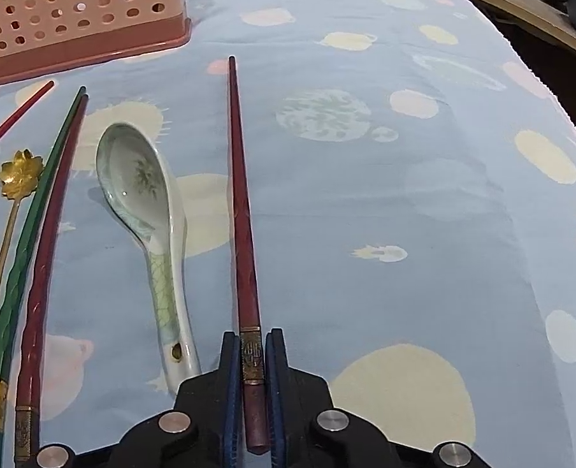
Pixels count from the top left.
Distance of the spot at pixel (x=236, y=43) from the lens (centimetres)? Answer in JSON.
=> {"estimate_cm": 26.9}
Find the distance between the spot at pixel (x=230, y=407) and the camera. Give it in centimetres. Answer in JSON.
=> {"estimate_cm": 8.0}
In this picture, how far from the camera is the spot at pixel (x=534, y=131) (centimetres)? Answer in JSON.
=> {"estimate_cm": 21.8}
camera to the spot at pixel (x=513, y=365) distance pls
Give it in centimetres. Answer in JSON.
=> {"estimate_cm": 12.1}
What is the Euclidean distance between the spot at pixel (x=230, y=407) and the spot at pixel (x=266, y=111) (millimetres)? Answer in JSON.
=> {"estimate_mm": 169}
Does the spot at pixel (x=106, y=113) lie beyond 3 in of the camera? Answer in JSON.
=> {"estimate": true}
